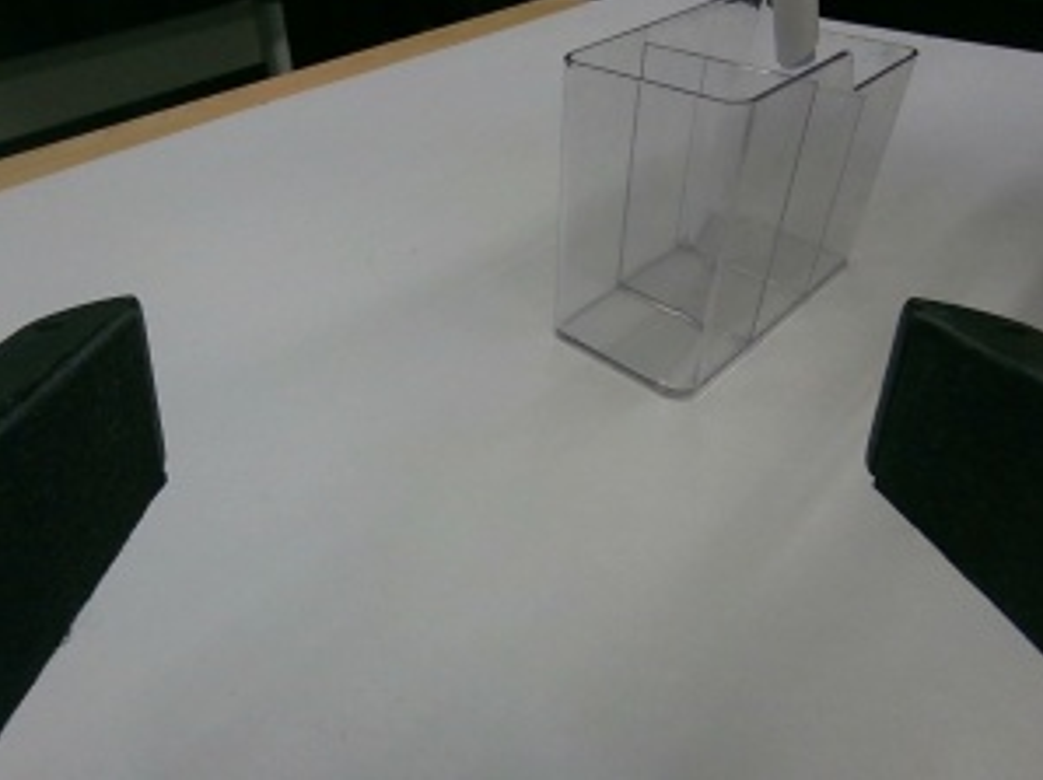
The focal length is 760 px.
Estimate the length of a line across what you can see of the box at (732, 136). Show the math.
Actual span ≈ 14.9 cm
Edge pixels: (555, 294), (848, 33)
Span in the image = √((848 − 555)² + (294 − 33)²) = 392 px
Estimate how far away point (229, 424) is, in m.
0.260
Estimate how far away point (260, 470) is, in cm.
24.2
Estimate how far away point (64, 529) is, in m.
0.073
